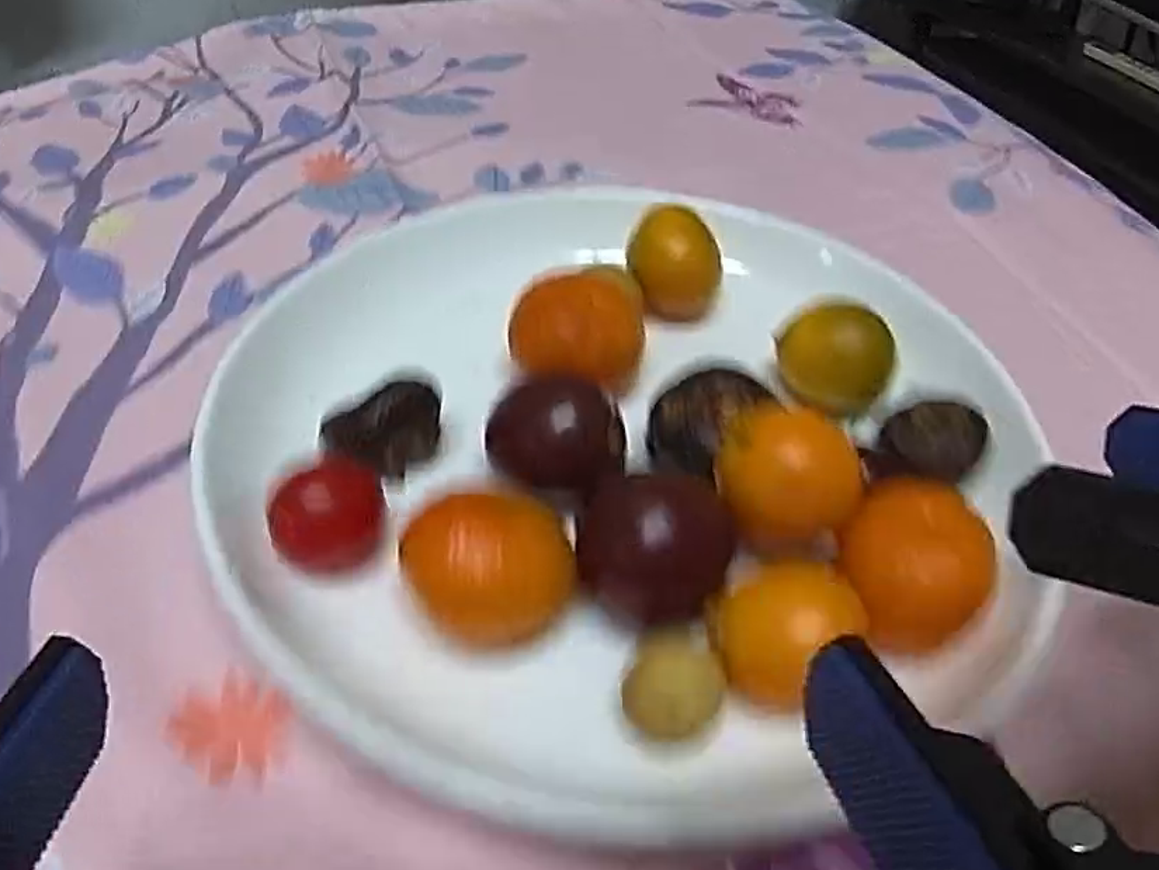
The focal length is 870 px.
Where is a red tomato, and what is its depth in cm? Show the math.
Position in the image: (325, 516)
Opposite edges: (278, 553), (381, 484)
Apparent span = sqrt((381 - 278)^2 + (553 - 484)^2) = 124 px
Physical span ≈ 3.3 cm
Depth = focal length * physical span / apparent span = 870 * 3.3 / 124 = 23.2 cm
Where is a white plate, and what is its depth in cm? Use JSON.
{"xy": [325, 270], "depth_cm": 29.9}
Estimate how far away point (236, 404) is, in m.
0.253
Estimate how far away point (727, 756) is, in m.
0.185
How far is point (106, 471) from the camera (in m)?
0.271
